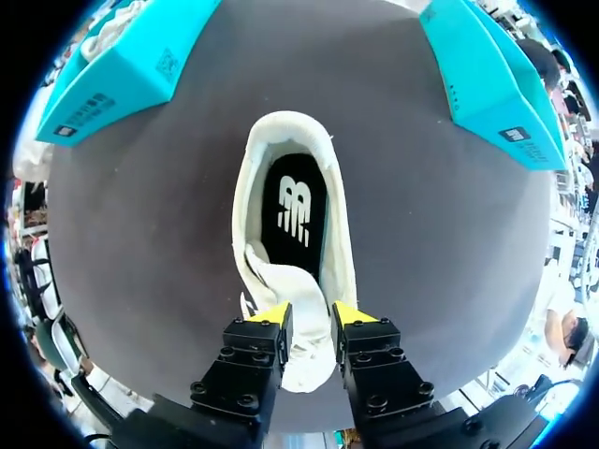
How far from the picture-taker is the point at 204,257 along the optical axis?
0.205 metres

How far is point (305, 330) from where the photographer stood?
129 millimetres

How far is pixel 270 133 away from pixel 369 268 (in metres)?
0.188

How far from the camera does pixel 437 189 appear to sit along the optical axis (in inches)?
8.80

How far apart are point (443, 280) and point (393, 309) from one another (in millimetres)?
92

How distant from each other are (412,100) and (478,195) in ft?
0.600

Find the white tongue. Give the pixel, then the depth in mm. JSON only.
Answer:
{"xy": [301, 341], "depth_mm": 135}

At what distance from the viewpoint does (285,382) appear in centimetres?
16.1

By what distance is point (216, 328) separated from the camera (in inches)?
8.55

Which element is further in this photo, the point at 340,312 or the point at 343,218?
the point at 343,218

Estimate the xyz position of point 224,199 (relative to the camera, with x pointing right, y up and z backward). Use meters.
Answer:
(-0.097, 0.034, -0.200)

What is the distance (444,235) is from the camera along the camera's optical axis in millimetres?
233

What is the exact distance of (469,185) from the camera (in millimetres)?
229

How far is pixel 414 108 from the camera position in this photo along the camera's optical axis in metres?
0.206

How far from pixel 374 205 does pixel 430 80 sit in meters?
0.239

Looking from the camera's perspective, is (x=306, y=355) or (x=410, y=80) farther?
(x=410, y=80)

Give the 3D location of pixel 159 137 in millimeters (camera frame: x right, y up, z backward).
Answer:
(-200, 120, -178)

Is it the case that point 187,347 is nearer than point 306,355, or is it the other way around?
point 306,355
